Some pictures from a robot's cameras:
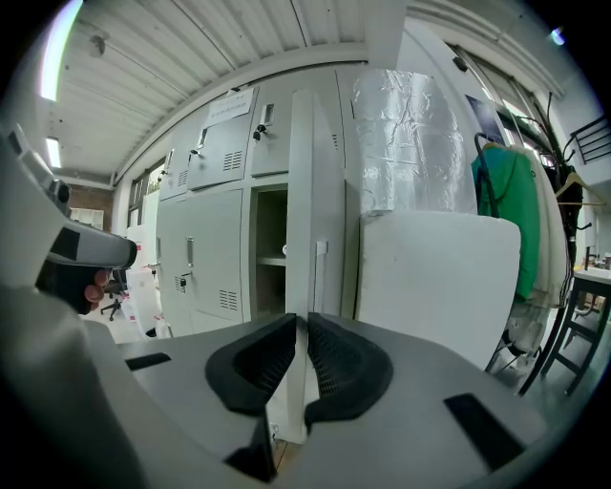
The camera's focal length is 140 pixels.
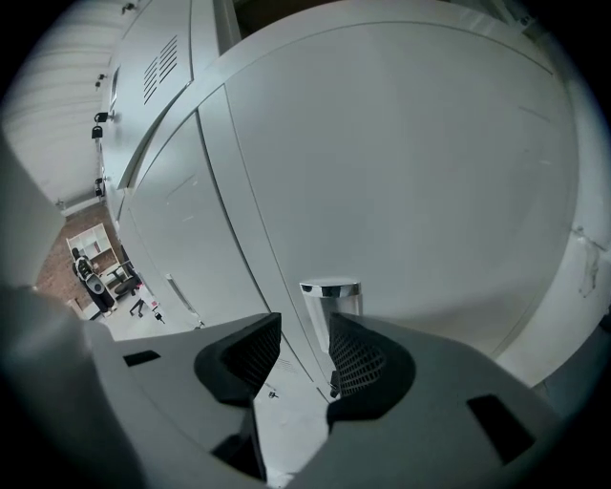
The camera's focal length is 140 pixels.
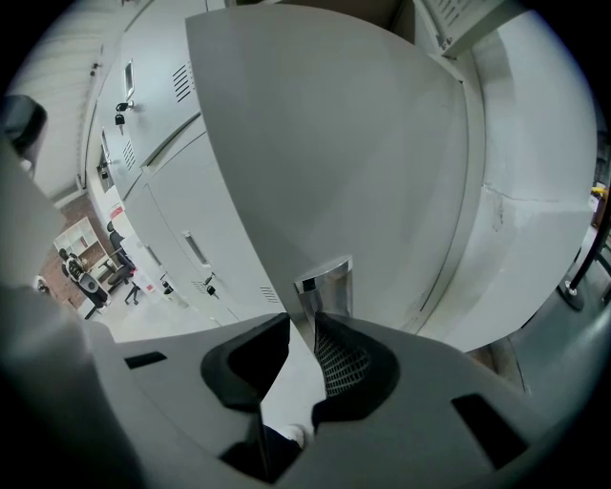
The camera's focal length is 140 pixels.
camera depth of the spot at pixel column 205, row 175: 196 mm
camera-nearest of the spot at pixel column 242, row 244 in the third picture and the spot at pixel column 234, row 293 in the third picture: The spot at pixel column 242, row 244 in the third picture
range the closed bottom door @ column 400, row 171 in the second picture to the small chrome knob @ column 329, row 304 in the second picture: 101 mm
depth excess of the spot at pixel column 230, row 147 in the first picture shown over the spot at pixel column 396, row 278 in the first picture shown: 154 mm
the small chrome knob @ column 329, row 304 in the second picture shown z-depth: 107 mm
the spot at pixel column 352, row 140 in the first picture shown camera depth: 321 mm
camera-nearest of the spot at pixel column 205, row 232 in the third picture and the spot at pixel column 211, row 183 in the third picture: The spot at pixel column 211, row 183 in the third picture
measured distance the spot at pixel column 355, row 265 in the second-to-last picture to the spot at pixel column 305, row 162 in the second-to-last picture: 67 mm
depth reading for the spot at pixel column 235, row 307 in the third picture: 424 mm
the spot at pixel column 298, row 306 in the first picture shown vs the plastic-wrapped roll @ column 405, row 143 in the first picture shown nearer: The spot at pixel column 298, row 306 in the first picture shown
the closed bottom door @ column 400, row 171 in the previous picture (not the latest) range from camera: 59 mm
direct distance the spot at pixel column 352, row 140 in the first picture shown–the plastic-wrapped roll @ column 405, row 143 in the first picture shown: 206 mm
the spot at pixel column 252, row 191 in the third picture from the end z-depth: 397 mm
